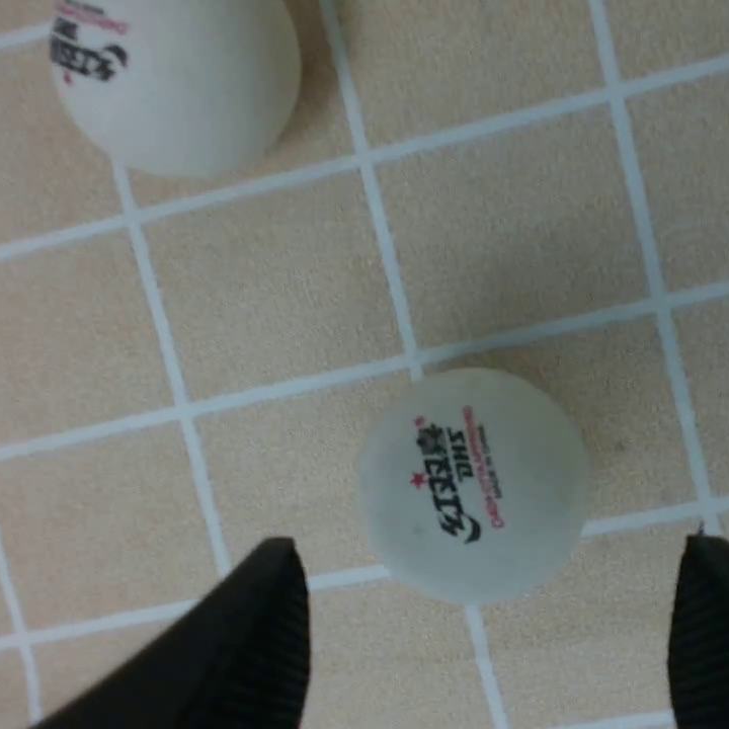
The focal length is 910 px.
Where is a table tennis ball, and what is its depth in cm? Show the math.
Position in the image: (178, 69)
Endpoints: (57, 88), (298, 88)
Apparent size = 298 − 57 = 241 px
Physical size ≈ 3.7 cm
Depth = focal length × physical size ÷ apparent size = 910 × 3.7 ÷ 241 = 14.0 cm
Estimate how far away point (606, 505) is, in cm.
17.3
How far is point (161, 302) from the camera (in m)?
0.18
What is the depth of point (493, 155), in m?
0.17
